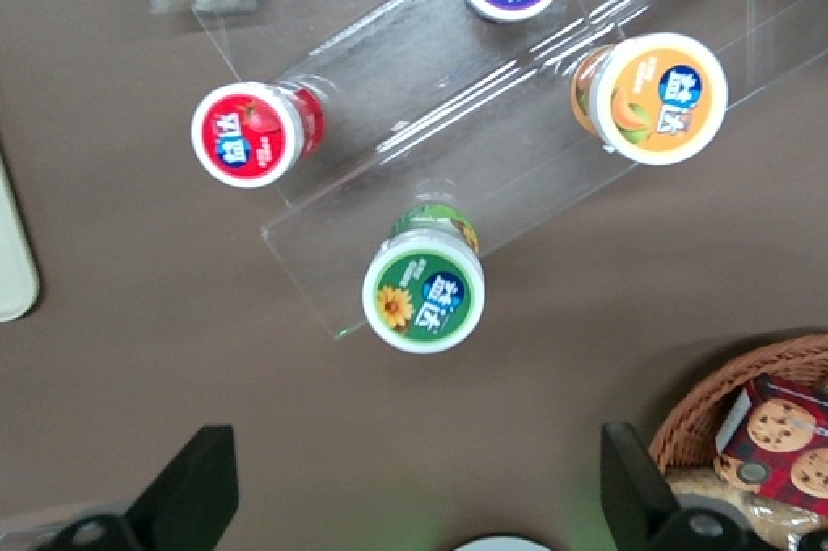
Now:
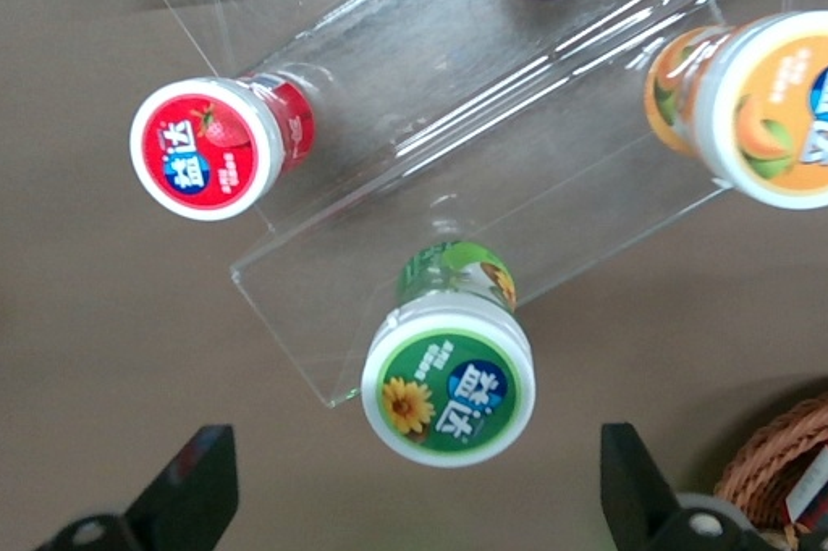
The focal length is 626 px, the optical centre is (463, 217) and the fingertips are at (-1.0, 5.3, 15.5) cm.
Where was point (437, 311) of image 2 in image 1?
[415, 238]
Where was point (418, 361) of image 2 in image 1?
[402, 273]
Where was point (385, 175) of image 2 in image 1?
[380, 156]
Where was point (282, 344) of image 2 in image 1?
[299, 288]
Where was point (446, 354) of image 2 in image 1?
[421, 268]
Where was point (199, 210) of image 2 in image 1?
[242, 180]
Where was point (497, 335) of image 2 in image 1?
[457, 255]
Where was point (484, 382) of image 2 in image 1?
[448, 288]
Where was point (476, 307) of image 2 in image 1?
[443, 238]
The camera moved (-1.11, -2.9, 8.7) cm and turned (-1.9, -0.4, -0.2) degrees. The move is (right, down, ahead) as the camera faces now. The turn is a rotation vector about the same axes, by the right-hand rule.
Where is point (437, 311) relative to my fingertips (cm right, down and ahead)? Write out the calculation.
In image 1: (415, 238)
Lens distortion: small
Corrected for the turn = (415, 238) rotated by (1.9, 0.4, 0.2) degrees = (419, 217)
Shift in y = 217 − 311 = -94 px
Pixels from centre = 217 − 217 = 0 px
Depth = (focal length × move down − pixels from centre × move ahead) ÷ shift = (626 × (-2.9) − 0 × 8.7) ÷ (-94) = (-1815.4 − 0) ÷ (-94) = -1815.4 ÷ (-94) = 19.3 cm
Right of the camera = (x − centre x) × depth ÷ focal length = (437 − 463) × 19.3 ÷ 626 = -0.8 cm
Down from the camera = (y − centre y) × depth ÷ focal length = (311 − 217) × 19.3 ÷ 626 = 2.9 cm
Offset = (right, down, depth) − fingertips = (-0.8, 2.9, 19.3) − (-1.0, 5.3, 15.5) = (0.2, -2.4, 3.8) cm
Between the fingers? no
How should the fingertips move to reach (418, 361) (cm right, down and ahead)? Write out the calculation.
In image 1: (402, 273)
Lens distortion: small
Corrected for the turn = (402, 273) rotated by (1.9, 0.4, 0.2) degrees = (406, 252)
Shift in y = 252 − 361 = -109 px
Pixels from centre = 252 − 217 = 35 px
Depth = (focal length × move down − pixels from centre × move ahead) ÷ shift = (626 × (-2.9) − 35 × 8.7) ÷ (-109) = (-1815.4 − 304.5) ÷ (-109) = -2119.9 ÷ (-109) = 19.4 cm
Right of the camera = (x − centre x) × depth ÷ focal length = (418 − 463) × 19.4 ÷ 626 = -1.4 cm
Down from the camera = (y − centre y) × depth ÷ focal length = (361 − 217) × 19.4 ÷ 626 = 4.5 cm
Offset = (right, down, depth) − fingertips = (-1.4, 4.5, 19.4) − (-1.0, 5.3, 15.5) = (-0.4, -0.8, 3.9) cm
Between the fingers? no
